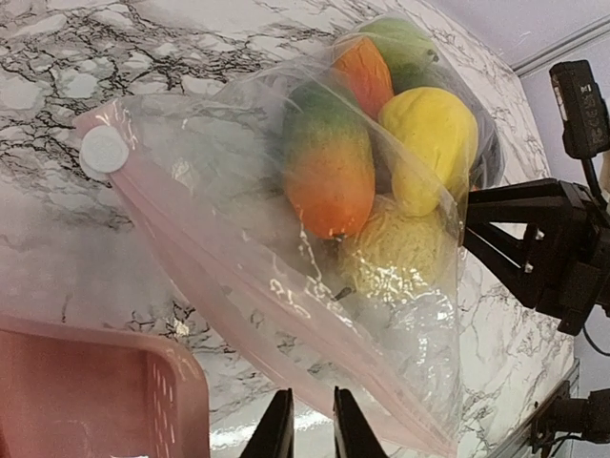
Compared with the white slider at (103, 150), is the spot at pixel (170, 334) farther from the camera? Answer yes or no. Yes
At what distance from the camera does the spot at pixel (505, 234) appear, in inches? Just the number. 8.0
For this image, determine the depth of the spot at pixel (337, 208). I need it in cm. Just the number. 17.5
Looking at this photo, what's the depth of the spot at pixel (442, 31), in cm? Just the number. 43.8
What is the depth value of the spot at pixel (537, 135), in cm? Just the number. 58.6
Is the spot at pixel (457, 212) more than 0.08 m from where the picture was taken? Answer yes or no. Yes
